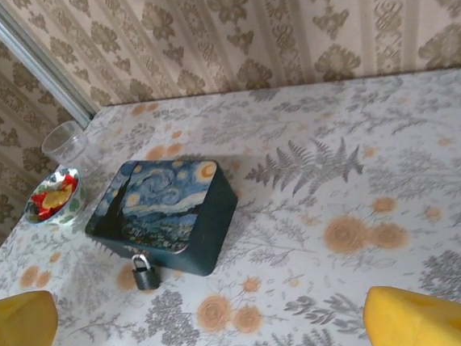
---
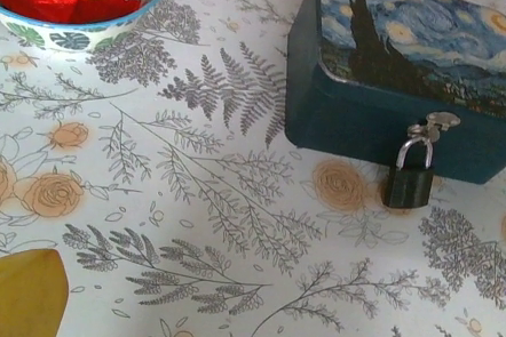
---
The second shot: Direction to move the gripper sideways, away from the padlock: left.
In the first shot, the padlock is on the left.
